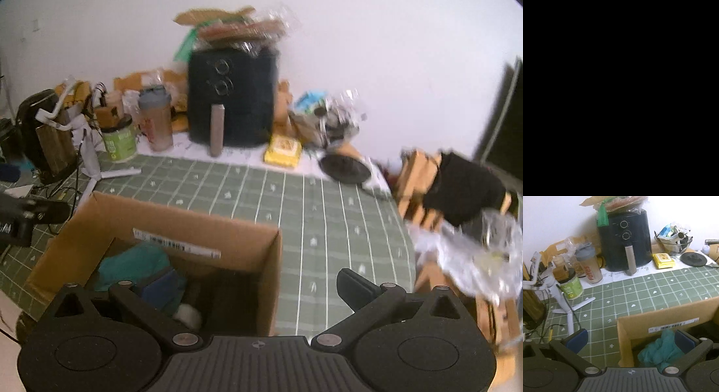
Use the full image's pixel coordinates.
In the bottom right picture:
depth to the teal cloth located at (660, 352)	245mm
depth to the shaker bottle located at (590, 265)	576mm
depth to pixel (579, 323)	499mm
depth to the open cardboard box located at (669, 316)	277mm
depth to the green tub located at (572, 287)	570mm
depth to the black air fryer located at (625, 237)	560mm
